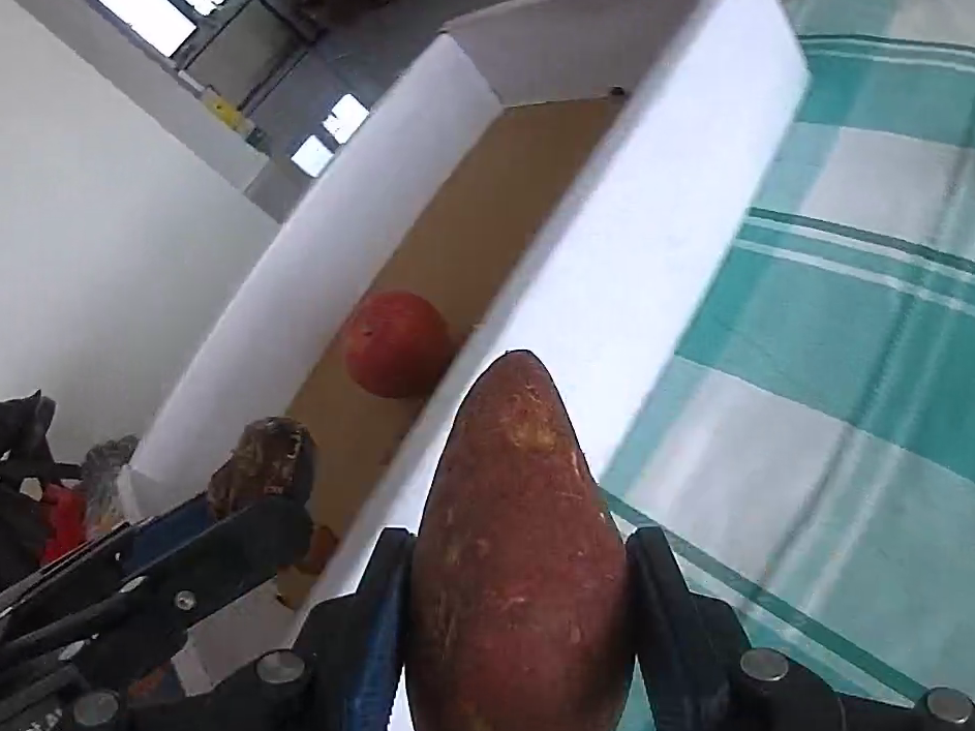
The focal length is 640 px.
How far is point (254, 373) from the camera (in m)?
0.469
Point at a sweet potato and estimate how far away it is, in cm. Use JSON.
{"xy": [522, 648], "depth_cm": 8.6}
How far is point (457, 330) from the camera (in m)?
0.414
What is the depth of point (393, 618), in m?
0.092
